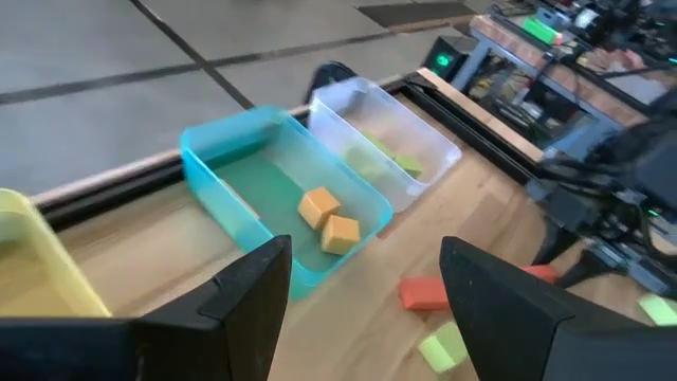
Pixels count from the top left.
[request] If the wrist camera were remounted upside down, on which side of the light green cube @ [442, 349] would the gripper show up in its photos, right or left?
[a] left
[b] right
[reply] [b]
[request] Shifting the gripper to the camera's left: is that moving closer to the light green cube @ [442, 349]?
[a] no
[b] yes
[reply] [a]
